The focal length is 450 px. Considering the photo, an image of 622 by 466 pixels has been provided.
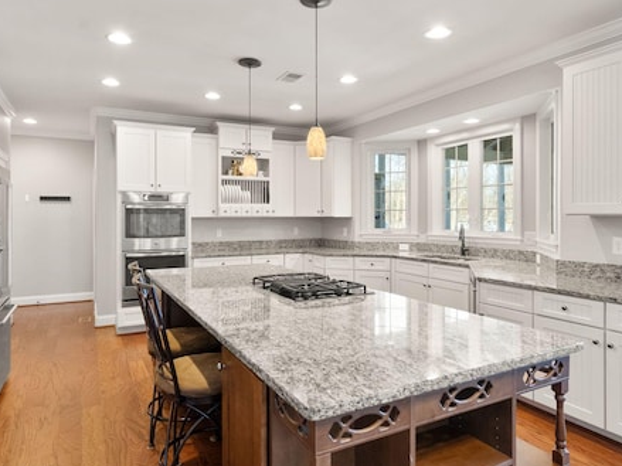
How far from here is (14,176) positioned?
6883 millimetres

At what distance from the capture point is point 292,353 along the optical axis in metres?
1.43

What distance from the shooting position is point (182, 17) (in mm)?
2917

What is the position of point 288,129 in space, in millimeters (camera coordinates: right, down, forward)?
(-325, -1507, 6503)

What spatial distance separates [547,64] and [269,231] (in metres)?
4.20

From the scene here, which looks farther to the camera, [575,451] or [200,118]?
[200,118]

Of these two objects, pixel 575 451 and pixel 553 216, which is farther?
pixel 553 216

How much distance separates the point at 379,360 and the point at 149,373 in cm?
318

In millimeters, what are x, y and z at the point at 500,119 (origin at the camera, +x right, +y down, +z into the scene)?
(1903, -1137, 4436)

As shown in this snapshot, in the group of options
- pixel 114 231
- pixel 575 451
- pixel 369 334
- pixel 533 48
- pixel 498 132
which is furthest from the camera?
pixel 114 231

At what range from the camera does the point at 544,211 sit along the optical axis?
4.00 m

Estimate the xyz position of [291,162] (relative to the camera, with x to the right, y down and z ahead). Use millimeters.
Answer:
(-270, -984, 6201)

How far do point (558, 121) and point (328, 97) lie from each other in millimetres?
2396

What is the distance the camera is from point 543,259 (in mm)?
3888

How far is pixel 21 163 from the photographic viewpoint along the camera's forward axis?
693 cm

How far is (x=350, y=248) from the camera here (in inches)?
240

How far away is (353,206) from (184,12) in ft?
12.0

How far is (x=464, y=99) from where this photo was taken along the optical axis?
4.22 meters

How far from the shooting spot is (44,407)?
3.29 meters

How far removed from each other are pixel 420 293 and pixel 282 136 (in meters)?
3.19

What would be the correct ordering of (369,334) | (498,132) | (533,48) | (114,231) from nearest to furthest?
(369,334)
(533,48)
(498,132)
(114,231)

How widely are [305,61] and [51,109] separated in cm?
355

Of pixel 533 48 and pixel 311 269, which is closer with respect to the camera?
pixel 533 48
